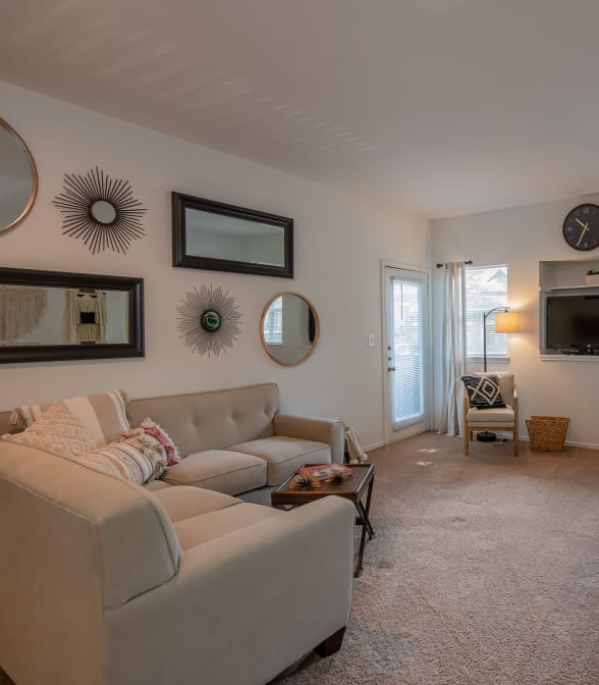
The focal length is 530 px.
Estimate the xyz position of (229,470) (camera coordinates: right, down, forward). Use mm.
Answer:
(-401, 735, 3009)

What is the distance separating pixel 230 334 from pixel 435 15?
246 centimetres

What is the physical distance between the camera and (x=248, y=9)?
2.24 metres

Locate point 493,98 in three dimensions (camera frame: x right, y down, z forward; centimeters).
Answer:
(113, -142, 313)

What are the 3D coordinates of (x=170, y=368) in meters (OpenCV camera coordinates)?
(-0.89, 0.18, 3.62)

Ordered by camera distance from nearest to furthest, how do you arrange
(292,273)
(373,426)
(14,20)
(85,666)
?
(85,666)
(14,20)
(292,273)
(373,426)

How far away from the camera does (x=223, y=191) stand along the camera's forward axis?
4018 millimetres

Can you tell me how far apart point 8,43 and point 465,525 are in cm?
363

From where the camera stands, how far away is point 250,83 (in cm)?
290

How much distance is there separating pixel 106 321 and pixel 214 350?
89cm

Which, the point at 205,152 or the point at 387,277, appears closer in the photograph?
the point at 205,152

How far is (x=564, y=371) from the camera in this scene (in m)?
5.59

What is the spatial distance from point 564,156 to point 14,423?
429 cm

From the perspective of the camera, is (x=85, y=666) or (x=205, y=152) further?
(x=205, y=152)

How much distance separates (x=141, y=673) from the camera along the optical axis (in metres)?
1.32

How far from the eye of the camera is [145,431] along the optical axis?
114 inches

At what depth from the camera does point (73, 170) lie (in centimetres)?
311

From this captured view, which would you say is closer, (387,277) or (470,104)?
(470,104)

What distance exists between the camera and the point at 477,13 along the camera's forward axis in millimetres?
2299

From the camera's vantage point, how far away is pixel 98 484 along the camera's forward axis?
141 cm

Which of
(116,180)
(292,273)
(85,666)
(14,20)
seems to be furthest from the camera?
(292,273)

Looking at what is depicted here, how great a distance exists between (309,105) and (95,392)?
2.17 metres

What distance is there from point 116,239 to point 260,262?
4.07 feet
